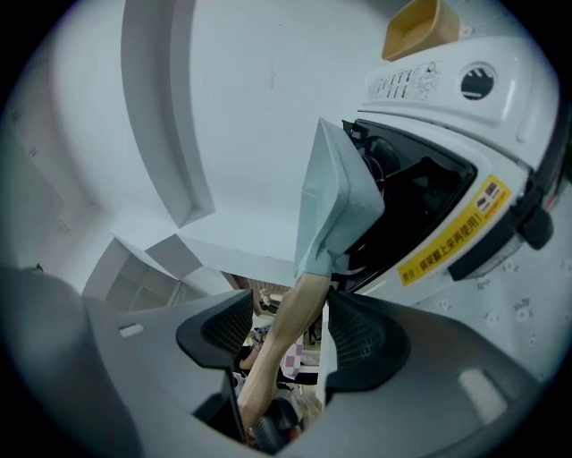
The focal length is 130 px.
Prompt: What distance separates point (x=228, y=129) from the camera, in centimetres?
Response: I'd say 37.4 centimetres.

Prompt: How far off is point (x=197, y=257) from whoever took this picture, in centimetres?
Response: Its depth is about 73.4 centimetres.

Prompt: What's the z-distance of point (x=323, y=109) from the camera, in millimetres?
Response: Looks like 303 millimetres.

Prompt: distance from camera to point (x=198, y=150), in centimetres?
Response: It's about 43.5 centimetres away.

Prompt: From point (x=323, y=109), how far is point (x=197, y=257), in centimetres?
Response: 94.5 centimetres or so.

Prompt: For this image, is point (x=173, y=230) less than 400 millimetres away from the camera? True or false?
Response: false

